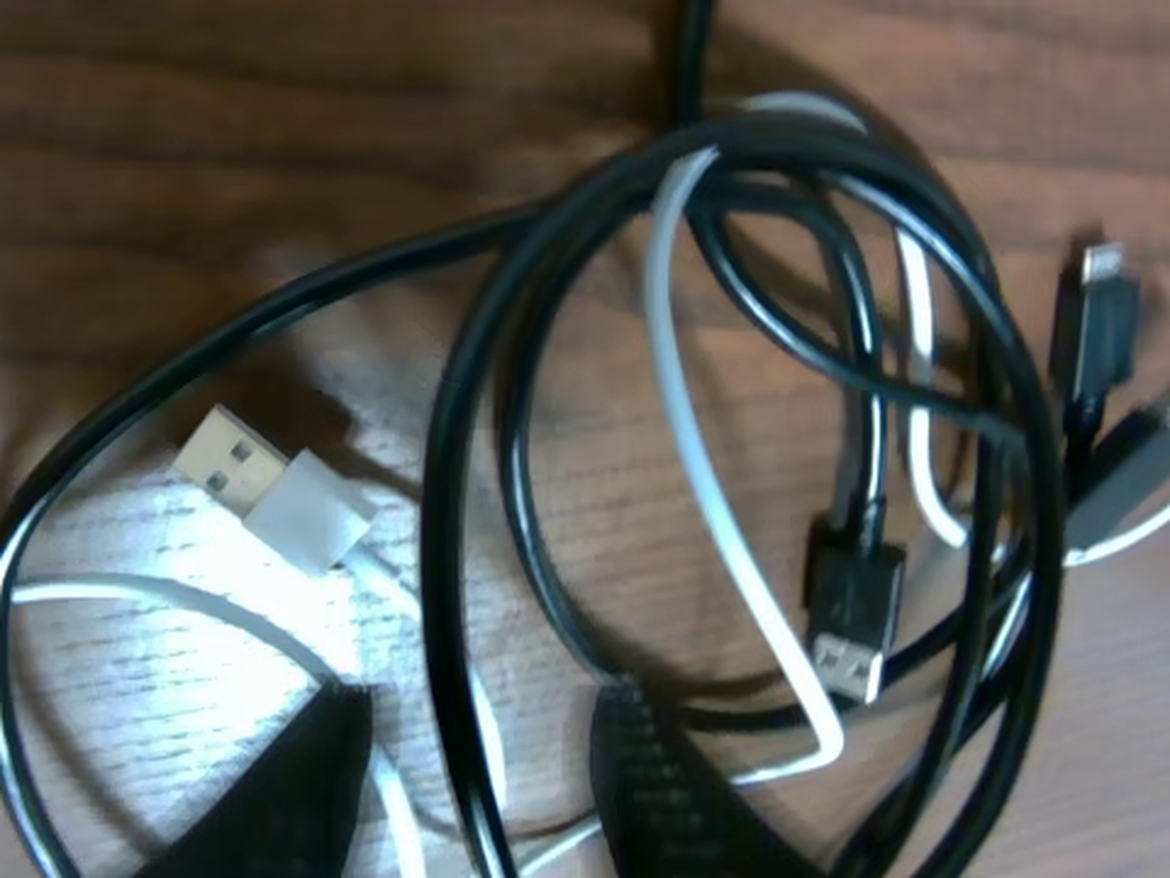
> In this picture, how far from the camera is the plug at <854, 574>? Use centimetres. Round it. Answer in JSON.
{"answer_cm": 15}
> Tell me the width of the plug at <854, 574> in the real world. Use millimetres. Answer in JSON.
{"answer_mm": 15}
